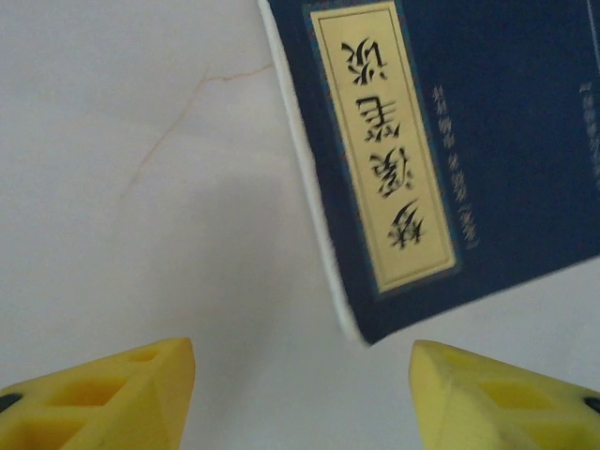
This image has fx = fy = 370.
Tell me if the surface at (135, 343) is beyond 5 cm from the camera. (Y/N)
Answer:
Y
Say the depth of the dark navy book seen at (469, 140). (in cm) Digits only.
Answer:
13.2
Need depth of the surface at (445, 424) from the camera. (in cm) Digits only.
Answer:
7.4
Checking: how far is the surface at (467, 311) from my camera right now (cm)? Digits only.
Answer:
14.2
